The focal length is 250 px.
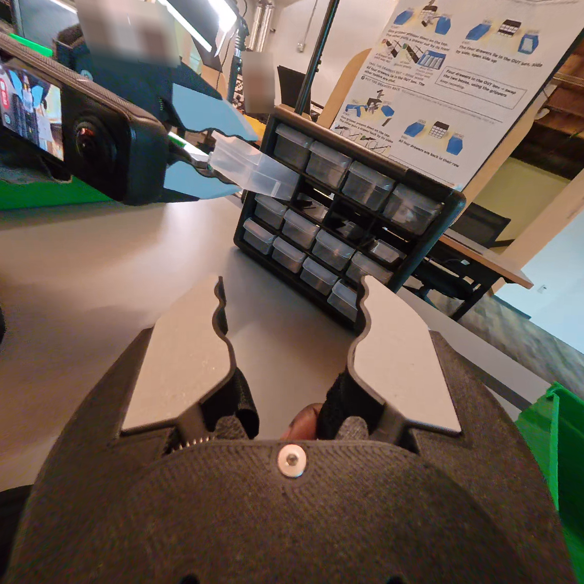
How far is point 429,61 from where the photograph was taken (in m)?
0.415

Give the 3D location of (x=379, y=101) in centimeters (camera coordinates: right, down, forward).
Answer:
(16.3, -35.4, 45.4)

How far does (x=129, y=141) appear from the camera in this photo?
106mm

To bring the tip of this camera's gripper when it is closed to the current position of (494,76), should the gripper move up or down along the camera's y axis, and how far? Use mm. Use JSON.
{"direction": "up", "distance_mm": 323}

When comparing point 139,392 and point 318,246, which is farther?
point 318,246

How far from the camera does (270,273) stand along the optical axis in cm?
40.8

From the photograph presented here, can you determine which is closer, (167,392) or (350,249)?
(167,392)

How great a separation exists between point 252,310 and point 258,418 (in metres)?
0.145

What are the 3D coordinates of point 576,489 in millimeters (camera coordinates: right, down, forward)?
(292, 203, 252)

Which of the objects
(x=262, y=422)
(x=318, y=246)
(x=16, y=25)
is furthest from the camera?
(x=16, y=25)

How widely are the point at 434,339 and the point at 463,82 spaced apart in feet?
1.708

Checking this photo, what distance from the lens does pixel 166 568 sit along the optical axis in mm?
37

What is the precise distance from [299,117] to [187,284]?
253mm

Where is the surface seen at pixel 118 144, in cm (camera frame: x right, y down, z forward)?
(-7.6, -6.5, 10.8)

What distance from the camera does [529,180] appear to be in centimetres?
498.3

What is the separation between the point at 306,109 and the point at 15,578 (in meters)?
2.121

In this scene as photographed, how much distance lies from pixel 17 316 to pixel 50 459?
222 mm

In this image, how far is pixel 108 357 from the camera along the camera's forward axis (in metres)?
0.199

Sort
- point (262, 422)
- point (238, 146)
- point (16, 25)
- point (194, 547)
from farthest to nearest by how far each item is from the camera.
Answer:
point (16, 25), point (238, 146), point (262, 422), point (194, 547)

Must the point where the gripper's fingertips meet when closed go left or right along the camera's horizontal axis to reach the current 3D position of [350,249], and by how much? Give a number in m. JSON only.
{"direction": "right", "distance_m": 0.080}

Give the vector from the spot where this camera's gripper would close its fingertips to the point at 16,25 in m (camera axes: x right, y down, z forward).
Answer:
(-0.709, -0.678, 0.486)

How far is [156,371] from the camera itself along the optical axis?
0.239ft

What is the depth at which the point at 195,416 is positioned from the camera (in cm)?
6.3

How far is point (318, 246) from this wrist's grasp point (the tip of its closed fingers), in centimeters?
22.6

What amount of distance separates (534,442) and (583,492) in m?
0.136

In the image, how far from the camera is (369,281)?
0.390 feet
